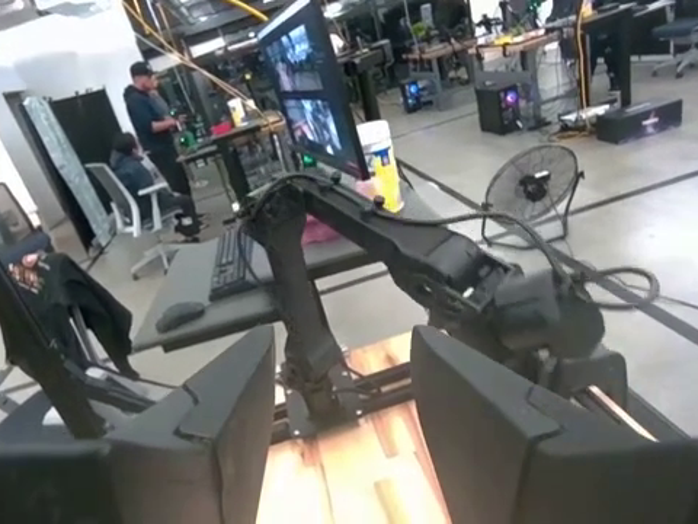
> Tell me how far into the scene the point at column 58, row 50 sits, measured from the camera. A rough figure will do. Answer in a sentence.
Along the camera's viewing axis, the point at column 58, row 50 is 4.6m out.
> In this picture, how far from the camera is the point at column 249, row 271? A rough figure will do. Answer in a sentence.
The range from the camera to the point at column 249, row 271 is 1.2m.
> is the point at column 628, row 329 further away than 0.98m from cam
Answer yes or no.
yes
> What's the distance between the point at column 249, row 271 and the point at column 101, row 28? A rough figure will do. Answer in a sentence.
The estimated distance from the point at column 101, row 28 to the point at column 249, row 271 is 4.9m.
> How much greater is the camera distance to the point at column 29, row 86 than to the point at column 637, row 287? A rough figure will do. Answer in a sentence.
From the viewpoint, the point at column 29, row 86 is farther than the point at column 637, row 287 by approximately 2.2m.
> Could you work out the distance between the point at column 58, row 50 and the point at column 628, row 329? A rough figure will do. Answer in a sentence.
The estimated distance from the point at column 628, row 329 to the point at column 58, row 50 is 5.5m.
